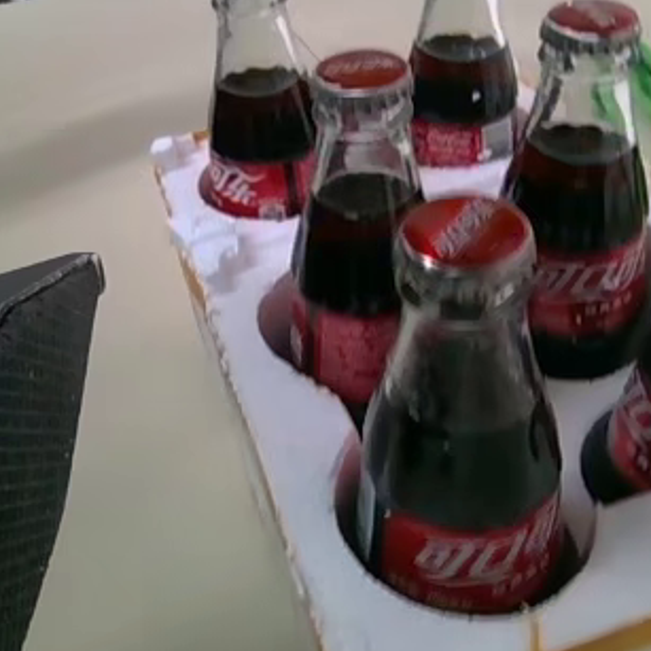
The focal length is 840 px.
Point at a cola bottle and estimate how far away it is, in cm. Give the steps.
Position in the image: (575, 179)
Edges: (567, 3), (585, 378)
Size in the image = √((585 − 567)² + (378 − 3)²) = 375 px
Physical size ≈ 11.8 cm
Depth = focal length × physical size ÷ size in the image = 840 × 11.8 ÷ 375 = 26.4 cm
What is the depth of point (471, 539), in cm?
18.3
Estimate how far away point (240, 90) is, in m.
0.318
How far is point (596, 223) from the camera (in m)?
0.255
